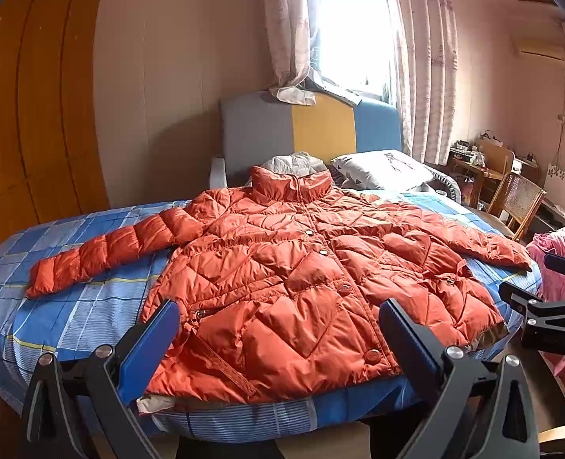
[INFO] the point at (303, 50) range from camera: 41 inches.
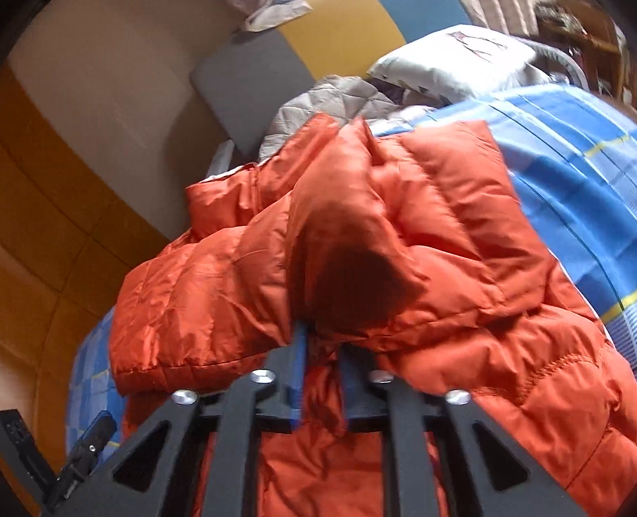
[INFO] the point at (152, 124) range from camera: 38 inches.
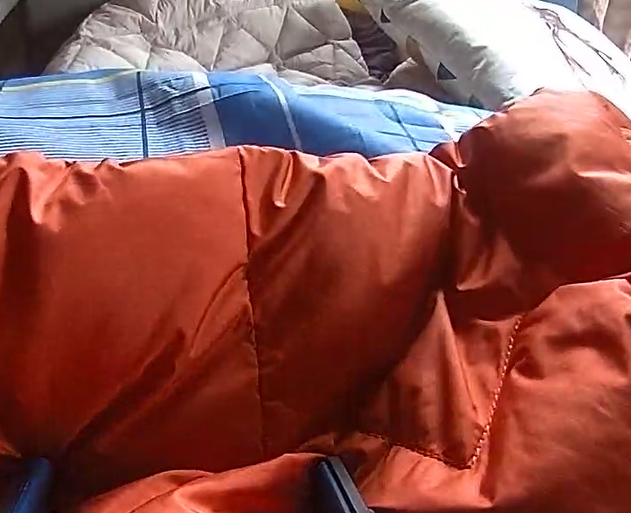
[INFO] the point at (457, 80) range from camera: 25 inches.
